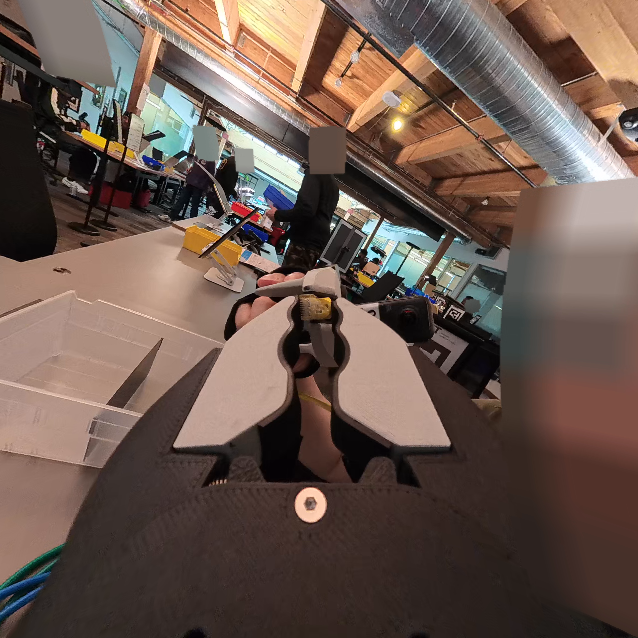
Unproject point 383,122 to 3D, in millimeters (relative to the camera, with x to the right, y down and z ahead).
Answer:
(1192, -3624, 4935)

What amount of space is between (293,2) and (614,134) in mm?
4096

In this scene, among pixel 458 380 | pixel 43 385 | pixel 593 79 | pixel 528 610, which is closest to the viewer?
pixel 528 610

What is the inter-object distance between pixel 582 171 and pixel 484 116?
1575mm

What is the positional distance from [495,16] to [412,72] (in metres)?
1.455

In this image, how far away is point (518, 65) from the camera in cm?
189.1

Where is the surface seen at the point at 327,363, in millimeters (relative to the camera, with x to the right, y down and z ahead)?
(5, 28, 170)

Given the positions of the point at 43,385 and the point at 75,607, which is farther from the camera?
the point at 43,385

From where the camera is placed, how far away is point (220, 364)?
87 millimetres

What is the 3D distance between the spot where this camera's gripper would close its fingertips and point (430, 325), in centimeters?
14.6

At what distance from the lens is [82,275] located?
0.712 m

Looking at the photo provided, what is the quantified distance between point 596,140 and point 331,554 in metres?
3.564

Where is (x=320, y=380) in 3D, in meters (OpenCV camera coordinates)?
(0.004, 0.227, 0.982)

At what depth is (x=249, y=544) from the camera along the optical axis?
0.045m

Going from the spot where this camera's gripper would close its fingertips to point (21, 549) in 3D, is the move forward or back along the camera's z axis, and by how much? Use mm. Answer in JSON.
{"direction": "forward", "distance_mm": 88}

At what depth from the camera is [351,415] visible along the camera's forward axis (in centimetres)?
7.1

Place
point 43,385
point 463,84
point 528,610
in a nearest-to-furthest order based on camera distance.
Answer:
1. point 528,610
2. point 43,385
3. point 463,84

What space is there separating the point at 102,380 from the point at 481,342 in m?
0.824

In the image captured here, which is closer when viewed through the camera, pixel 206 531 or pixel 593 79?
pixel 206 531

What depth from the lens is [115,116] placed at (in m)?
2.320

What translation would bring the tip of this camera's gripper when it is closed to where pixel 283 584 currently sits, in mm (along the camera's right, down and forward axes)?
(-5, 50, -103)

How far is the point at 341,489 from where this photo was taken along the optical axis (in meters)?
0.052

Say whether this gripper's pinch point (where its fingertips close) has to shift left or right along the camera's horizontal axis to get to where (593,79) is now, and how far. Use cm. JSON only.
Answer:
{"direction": "right", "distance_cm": 246.2}

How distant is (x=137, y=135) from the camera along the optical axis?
9.271 feet

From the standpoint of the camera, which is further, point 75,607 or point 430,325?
point 430,325

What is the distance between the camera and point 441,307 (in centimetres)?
357.0

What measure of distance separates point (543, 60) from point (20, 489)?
4.232m
